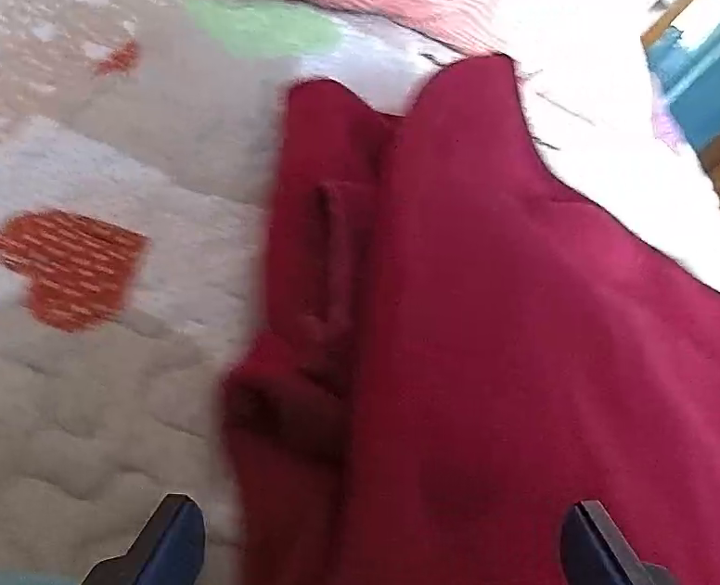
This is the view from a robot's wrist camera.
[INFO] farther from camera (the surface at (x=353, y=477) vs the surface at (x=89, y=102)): The surface at (x=89, y=102).
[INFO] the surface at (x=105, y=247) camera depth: 15 centimetres.
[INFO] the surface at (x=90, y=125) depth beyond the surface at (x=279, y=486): 5 centimetres.
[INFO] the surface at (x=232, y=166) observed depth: 19 centimetres.
